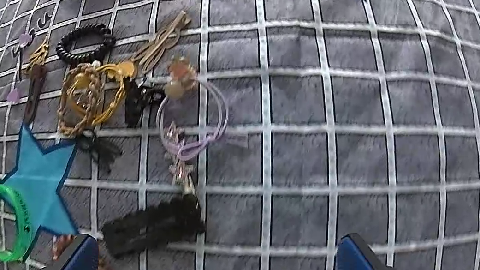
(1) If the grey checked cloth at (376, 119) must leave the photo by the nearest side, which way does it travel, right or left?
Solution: right
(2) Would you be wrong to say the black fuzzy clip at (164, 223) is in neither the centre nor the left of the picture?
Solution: yes
